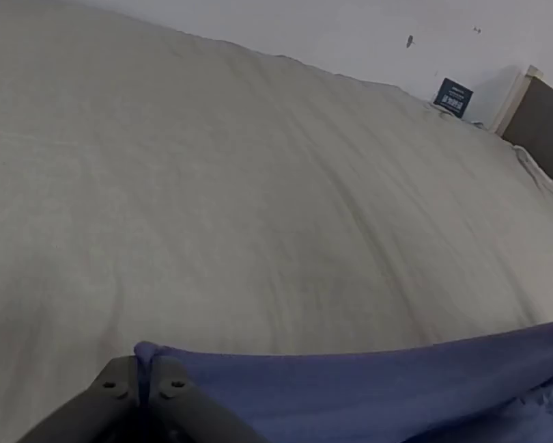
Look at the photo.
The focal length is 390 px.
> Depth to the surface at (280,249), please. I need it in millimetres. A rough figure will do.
Seen from the camera, the surface at (280,249) lies at a depth of 386 mm.
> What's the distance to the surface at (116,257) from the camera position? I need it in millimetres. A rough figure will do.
The z-distance from the camera to the surface at (116,257) is 290 mm.
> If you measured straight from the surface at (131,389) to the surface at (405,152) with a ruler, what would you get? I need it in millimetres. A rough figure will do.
Measured in 3D, the distance from the surface at (131,389) to the surface at (405,152) is 774 mm.
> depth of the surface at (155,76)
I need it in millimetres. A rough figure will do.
From the viewpoint of this photo, the surface at (155,76) is 574 mm away.
